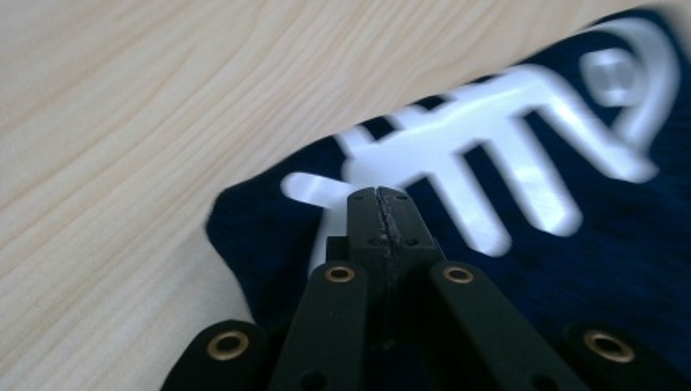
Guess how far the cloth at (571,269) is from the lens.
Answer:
It's about 0.136 meters away.
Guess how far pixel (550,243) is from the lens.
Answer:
It's about 0.142 meters away.
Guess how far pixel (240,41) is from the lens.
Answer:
It's about 0.196 meters away.
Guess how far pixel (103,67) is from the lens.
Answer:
It's about 0.180 meters away.
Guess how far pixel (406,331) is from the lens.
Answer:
It's about 0.082 meters away.
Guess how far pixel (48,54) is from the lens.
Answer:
It's about 0.181 meters away.
